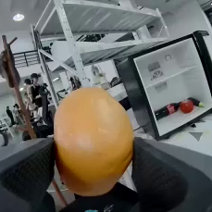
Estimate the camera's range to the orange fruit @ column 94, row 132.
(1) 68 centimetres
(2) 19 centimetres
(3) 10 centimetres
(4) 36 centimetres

(3) 10 centimetres

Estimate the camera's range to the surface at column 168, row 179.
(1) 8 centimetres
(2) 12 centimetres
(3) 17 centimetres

(1) 8 centimetres

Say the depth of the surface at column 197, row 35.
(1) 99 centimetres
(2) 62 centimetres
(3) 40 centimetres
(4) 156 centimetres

(2) 62 centimetres

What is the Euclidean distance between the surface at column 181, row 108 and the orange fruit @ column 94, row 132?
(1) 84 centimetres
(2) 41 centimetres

(1) 84 centimetres

